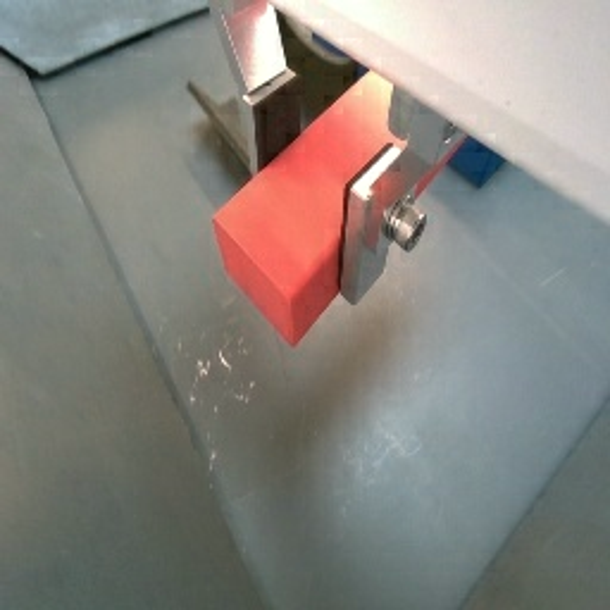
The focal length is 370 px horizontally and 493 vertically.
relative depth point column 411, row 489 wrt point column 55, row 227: -5 centimeters
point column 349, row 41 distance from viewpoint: 8 centimeters
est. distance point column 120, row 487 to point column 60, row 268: 13 centimeters
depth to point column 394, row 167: 11 centimeters
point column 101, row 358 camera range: 22 centimeters
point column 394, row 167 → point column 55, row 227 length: 27 centimeters
